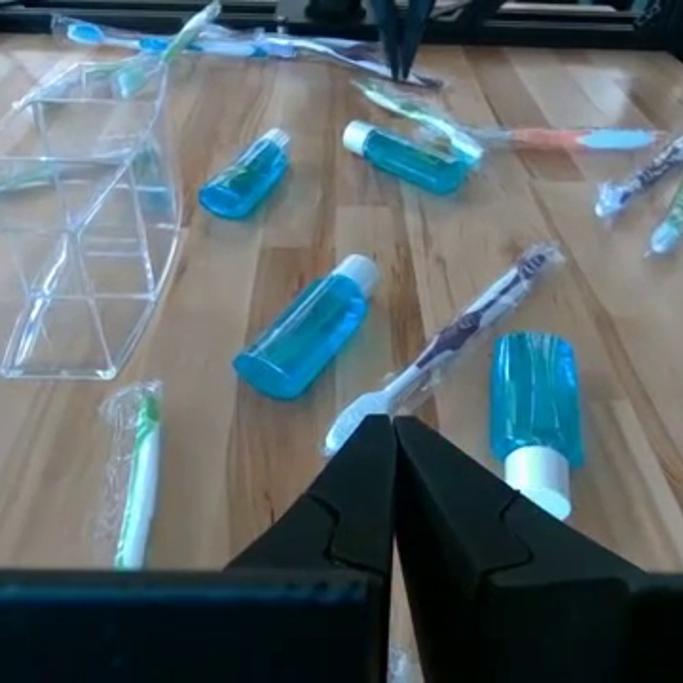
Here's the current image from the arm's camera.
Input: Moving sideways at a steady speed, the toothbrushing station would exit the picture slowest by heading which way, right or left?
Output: right
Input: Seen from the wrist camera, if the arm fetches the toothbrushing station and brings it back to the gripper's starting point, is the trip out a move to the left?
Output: yes
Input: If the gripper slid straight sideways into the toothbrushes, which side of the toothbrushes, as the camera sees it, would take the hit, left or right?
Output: right
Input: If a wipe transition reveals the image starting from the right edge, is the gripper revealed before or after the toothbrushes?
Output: before
